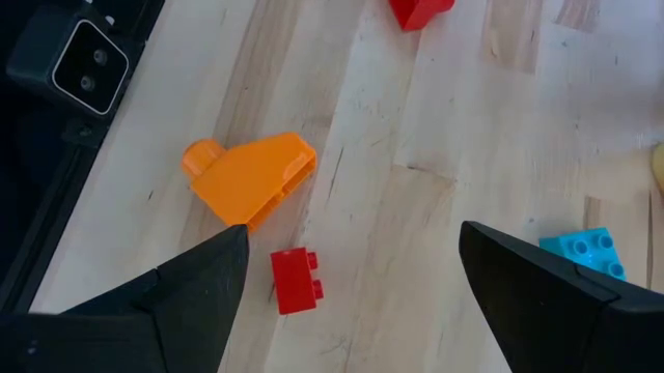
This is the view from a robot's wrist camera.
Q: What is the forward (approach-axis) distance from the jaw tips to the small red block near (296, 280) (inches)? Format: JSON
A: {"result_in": 2.0}
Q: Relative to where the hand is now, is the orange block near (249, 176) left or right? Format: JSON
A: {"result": "left"}
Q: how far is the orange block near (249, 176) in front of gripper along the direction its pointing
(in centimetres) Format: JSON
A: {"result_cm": 8.0}
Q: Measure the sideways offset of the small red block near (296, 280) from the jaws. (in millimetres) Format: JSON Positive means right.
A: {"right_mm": -28}
